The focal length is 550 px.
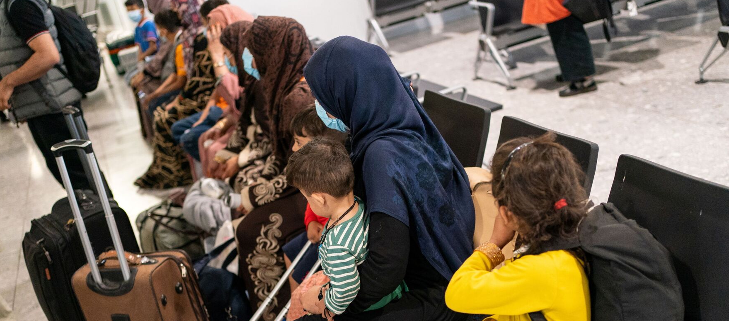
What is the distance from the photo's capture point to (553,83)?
4401 millimetres

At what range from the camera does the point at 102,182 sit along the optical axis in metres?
1.84

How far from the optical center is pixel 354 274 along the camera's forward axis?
143 cm

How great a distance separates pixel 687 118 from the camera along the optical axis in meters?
3.23

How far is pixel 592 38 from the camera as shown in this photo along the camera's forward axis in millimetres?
5203

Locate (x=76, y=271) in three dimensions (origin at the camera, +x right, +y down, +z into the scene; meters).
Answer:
(-1.09, 0.42, 2.09)

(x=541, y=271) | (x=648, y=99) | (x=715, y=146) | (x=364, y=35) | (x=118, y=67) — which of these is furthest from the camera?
(x=118, y=67)

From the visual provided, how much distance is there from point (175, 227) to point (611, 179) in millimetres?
2259

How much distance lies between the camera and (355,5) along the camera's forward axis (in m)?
6.45

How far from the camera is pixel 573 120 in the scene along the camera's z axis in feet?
11.7

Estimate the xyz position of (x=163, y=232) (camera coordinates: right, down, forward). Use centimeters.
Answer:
(-105, 38, 288)

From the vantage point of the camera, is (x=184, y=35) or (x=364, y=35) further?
(x=364, y=35)

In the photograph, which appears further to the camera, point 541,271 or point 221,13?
point 221,13

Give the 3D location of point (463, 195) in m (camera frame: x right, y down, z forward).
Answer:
(0.28, 0.10, 1.58)

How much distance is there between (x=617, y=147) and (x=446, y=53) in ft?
9.47

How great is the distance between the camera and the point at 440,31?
263 inches

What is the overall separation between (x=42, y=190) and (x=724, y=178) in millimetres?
4729

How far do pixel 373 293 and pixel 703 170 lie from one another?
205cm

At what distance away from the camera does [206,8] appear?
4.06 m

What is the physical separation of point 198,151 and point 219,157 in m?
0.58

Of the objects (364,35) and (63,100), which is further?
(364,35)

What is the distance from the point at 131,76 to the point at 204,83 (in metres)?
2.38

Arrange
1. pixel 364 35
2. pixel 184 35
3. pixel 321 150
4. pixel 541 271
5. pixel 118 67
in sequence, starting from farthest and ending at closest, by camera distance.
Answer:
pixel 118 67 → pixel 364 35 → pixel 184 35 → pixel 321 150 → pixel 541 271
